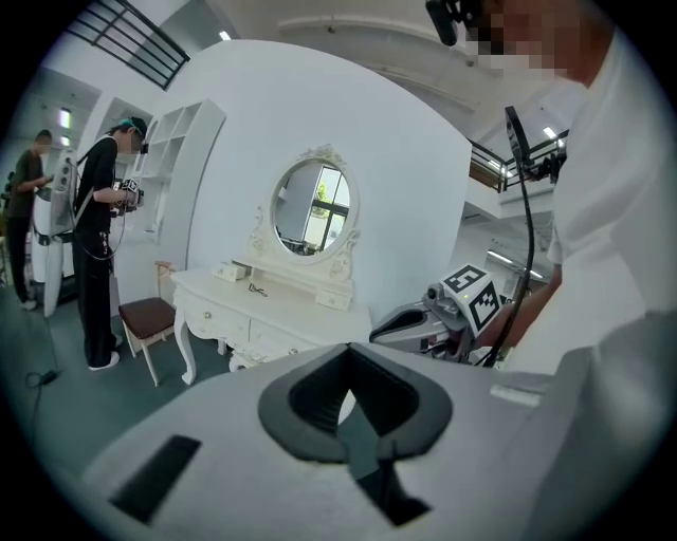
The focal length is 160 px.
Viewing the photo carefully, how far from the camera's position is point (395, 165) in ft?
2.99

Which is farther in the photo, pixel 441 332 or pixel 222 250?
pixel 222 250

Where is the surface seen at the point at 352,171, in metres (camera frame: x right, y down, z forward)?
(0.069, -0.635, 0.933)

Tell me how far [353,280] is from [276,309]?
0.53m

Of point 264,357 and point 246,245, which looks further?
point 246,245

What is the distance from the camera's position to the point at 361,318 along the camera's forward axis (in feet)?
2.73

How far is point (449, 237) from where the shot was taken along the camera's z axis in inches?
37.99

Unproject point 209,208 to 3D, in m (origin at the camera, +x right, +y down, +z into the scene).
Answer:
(-1.071, -0.497, 1.029)

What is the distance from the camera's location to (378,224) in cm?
98.0

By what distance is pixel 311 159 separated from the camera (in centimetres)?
91.1

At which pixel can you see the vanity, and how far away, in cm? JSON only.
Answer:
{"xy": [264, 308], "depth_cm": 65.3}

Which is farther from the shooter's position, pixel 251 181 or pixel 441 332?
pixel 251 181

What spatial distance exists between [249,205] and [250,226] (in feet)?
0.51

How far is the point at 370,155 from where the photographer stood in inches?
35.69

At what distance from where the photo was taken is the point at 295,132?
2.918 feet

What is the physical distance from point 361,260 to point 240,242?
34.67 inches

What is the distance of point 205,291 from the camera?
61.2 centimetres

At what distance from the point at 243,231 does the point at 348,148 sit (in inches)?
36.59
